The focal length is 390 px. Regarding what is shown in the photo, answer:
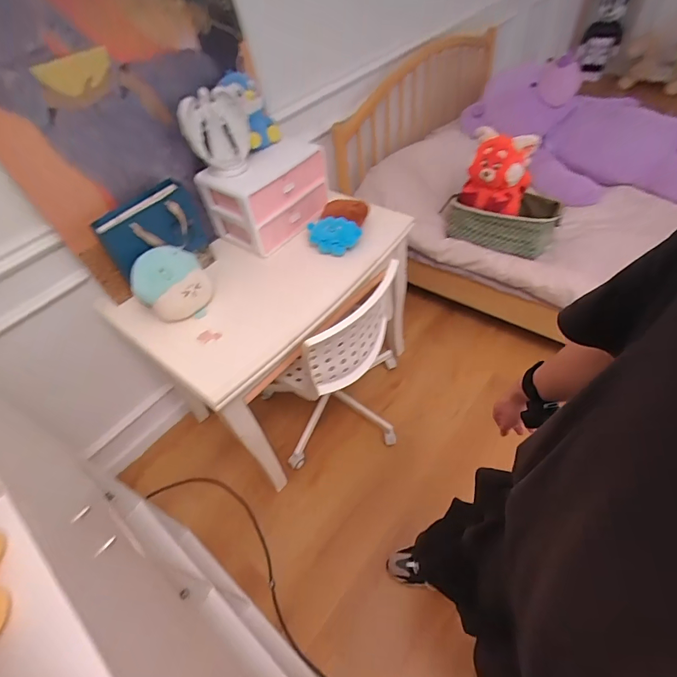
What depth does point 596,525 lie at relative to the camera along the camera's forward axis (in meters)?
0.292

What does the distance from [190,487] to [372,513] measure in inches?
28.02

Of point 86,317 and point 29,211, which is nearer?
point 29,211

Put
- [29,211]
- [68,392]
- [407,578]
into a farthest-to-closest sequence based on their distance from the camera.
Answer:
[68,392] → [407,578] → [29,211]

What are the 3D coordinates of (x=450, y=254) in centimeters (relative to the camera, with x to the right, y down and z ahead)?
(49.5, -37.4, 172.7)

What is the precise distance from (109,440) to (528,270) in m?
1.731

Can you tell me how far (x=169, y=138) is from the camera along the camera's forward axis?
1.121m

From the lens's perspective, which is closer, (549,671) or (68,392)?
(549,671)

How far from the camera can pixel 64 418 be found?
4.656 ft

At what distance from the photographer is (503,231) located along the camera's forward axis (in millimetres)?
1584

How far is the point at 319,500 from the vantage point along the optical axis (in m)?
1.506

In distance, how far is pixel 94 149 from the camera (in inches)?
41.36

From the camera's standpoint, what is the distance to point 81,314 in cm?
126.1

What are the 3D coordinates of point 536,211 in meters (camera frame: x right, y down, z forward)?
(0.785, -0.501, 1.545)

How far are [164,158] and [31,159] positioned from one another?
324mm

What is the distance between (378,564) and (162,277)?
1213 mm

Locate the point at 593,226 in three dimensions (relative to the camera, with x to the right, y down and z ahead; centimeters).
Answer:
(108.2, -47.8, 166.0)

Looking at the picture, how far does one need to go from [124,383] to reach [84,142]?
2.712 feet

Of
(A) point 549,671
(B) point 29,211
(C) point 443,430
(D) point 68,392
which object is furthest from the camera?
(C) point 443,430

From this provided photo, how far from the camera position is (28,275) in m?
1.142

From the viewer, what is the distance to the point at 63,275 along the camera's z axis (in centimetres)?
116.6

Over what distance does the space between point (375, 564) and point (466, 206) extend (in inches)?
57.19

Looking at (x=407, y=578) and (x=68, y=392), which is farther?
(x=68, y=392)
